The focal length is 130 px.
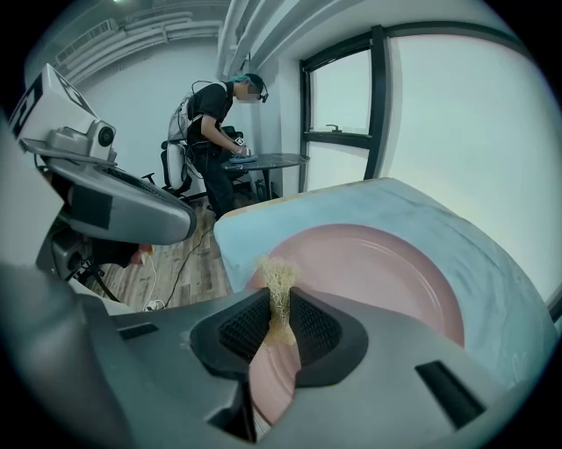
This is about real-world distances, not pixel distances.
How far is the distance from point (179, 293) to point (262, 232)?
109.4cm

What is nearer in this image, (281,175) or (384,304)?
(384,304)

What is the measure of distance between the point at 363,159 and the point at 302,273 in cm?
112.2

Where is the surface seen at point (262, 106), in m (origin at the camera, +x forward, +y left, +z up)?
(1.467, 0.251, 1.602)

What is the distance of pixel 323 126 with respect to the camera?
118.1 cm

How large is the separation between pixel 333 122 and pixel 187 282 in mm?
1950

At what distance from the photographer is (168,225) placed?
6.6 centimetres

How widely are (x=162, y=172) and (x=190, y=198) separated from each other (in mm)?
686

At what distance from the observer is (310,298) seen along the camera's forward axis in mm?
84

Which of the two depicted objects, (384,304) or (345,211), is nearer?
(384,304)

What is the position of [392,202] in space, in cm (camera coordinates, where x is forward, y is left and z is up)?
(32.6, -33.9, 6.2)

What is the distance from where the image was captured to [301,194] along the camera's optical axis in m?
0.365

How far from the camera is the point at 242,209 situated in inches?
12.25

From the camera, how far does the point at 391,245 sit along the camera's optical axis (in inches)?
6.63

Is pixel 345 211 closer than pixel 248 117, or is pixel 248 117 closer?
pixel 345 211

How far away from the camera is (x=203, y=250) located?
1.201m

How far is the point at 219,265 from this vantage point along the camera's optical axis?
1062mm

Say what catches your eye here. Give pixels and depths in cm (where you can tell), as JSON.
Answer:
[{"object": "person", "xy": [211, 122]}, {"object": "plate", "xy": [386, 272], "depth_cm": 15.4}]
